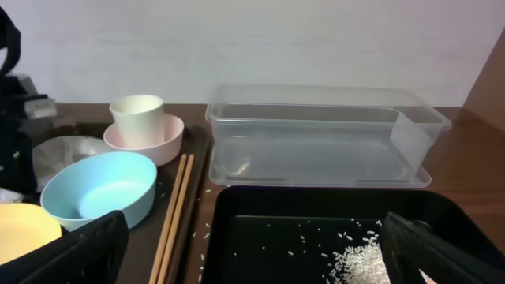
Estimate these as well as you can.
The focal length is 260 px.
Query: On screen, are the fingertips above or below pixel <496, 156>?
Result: below
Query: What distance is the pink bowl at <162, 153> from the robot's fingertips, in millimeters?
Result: 315 millimeters
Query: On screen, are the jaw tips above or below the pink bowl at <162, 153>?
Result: below
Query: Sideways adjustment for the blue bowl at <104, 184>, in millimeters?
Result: left: 197 millimeters
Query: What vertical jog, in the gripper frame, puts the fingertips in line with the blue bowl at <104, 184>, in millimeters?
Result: down: 125 millimeters
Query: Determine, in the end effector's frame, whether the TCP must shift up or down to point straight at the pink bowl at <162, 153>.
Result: down
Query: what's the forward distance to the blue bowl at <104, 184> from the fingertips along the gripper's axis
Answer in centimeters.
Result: 21.2 centimeters
